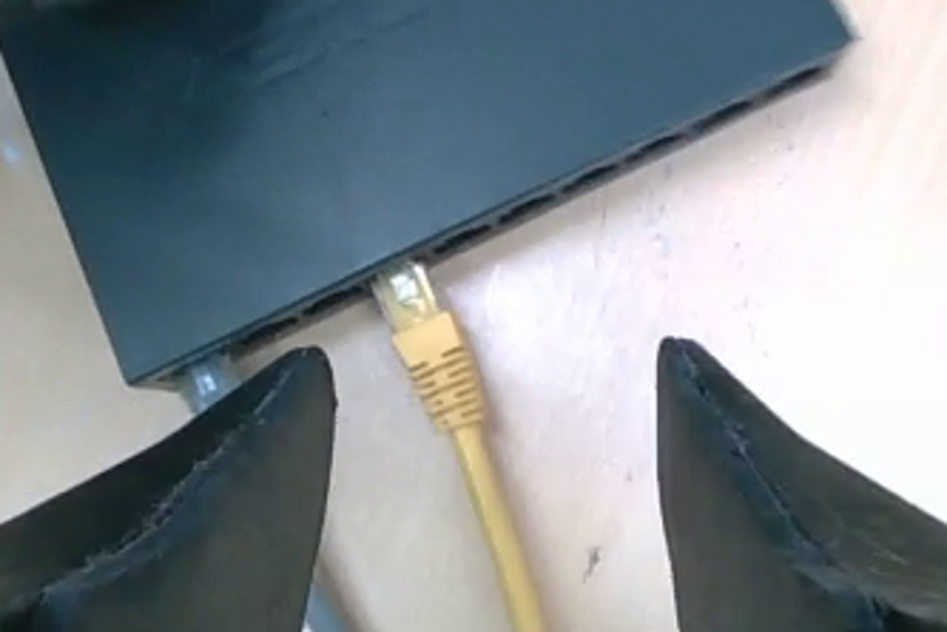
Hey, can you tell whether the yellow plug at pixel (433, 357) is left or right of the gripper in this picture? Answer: Left.
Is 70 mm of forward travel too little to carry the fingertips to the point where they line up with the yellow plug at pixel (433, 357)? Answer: Nope.
